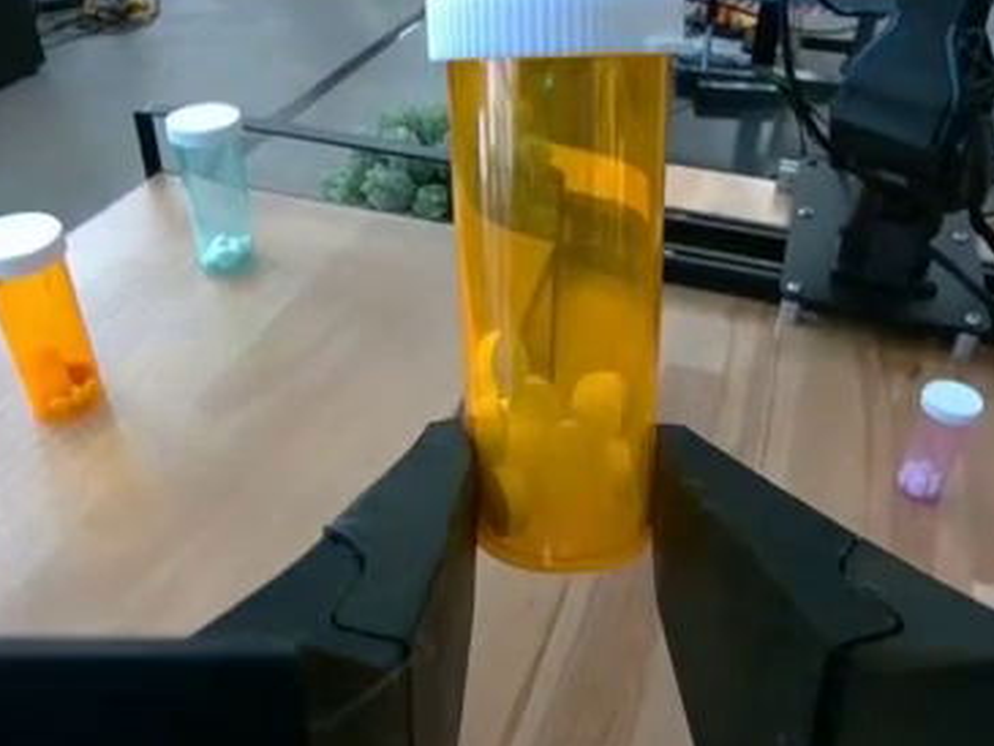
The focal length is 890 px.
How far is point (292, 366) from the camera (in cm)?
30.0
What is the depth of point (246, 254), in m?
0.35
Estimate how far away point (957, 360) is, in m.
0.54
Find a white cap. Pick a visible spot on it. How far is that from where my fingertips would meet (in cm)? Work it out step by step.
Where the fingertips would meet: at (577, 469), depth ≈ 11.0 cm
White cap: at (556, 20), depth ≈ 8.3 cm
Forward = object depth − fingertip depth = 8.3 − 11.0 = -2.7 cm
Right of the fingertips ≈ -0.4 cm
Down from the fingertips ≈ -4.7 cm
Distance = √(forward² + right² + down²) = √((-2.7)² + (-0.4)² + (-4.7)²) = 5.4 cm
